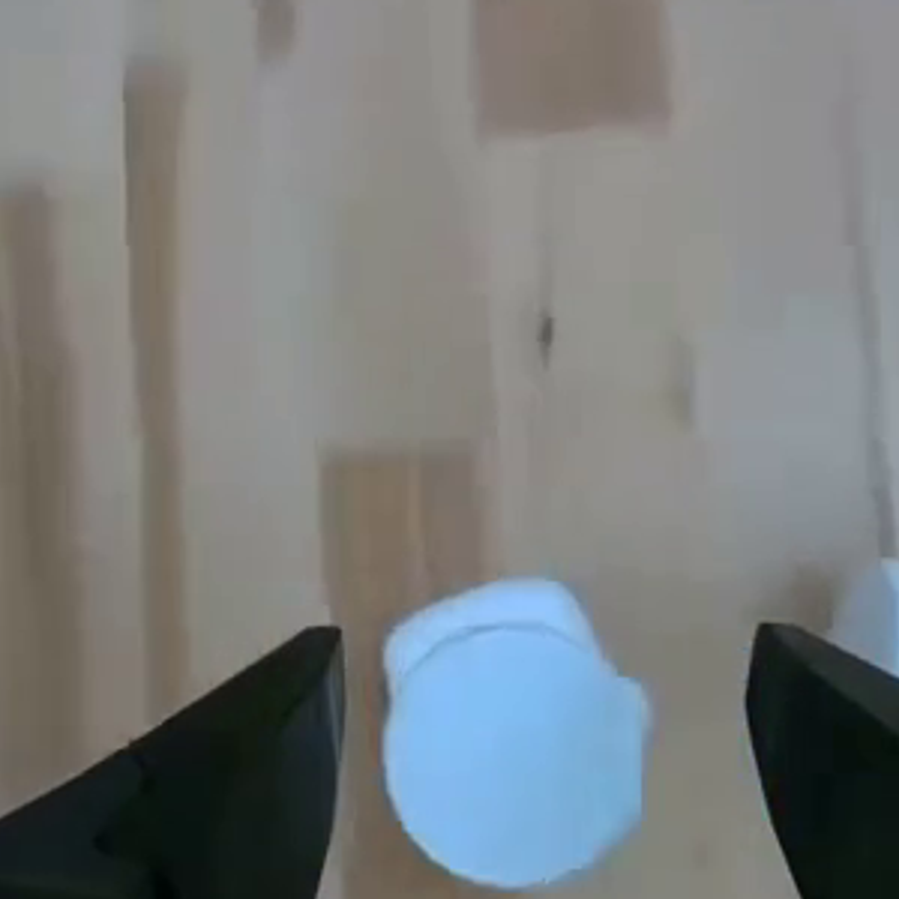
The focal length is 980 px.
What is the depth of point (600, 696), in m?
0.15
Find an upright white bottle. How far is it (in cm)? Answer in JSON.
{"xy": [513, 774], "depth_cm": 14.6}
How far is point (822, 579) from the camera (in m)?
0.23
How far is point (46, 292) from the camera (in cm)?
23.8
